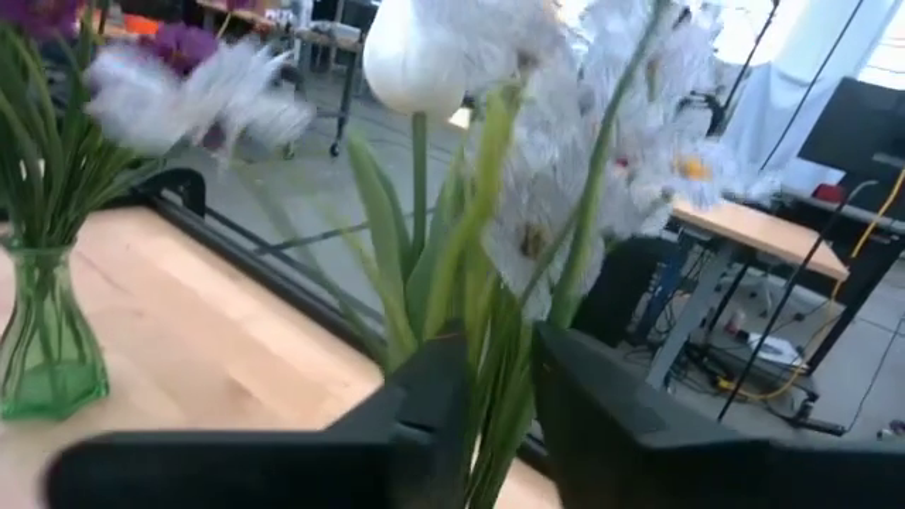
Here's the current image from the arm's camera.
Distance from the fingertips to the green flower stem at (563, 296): 0.019 metres.
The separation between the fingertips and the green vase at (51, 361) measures 0.347 metres.
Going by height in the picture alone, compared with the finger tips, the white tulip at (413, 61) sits higher.
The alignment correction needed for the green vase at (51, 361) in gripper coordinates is 0.282 metres left and 0.117 metres down.
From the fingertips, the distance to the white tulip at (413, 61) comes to 0.083 metres.
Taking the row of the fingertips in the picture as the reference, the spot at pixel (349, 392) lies below it.
